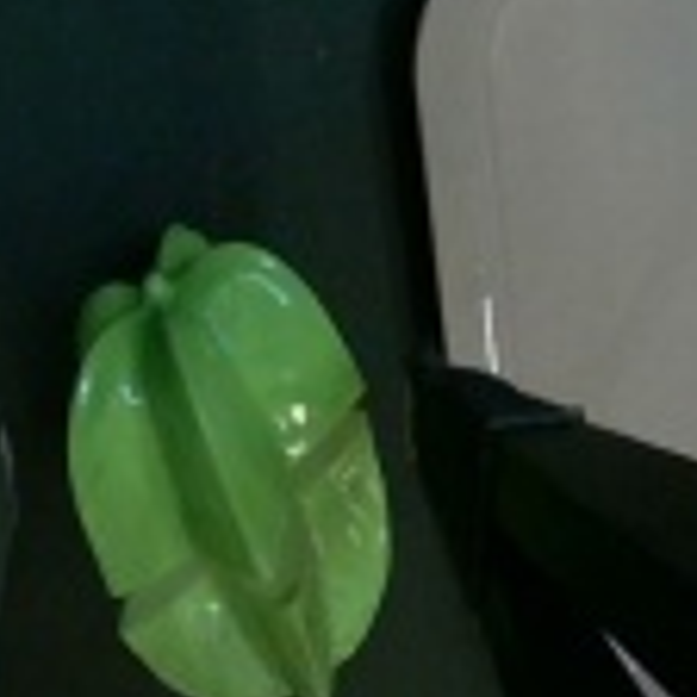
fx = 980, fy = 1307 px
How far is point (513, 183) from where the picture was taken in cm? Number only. 20
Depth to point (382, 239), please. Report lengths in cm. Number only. 19
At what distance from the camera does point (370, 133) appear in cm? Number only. 19
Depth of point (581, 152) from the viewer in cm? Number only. 20
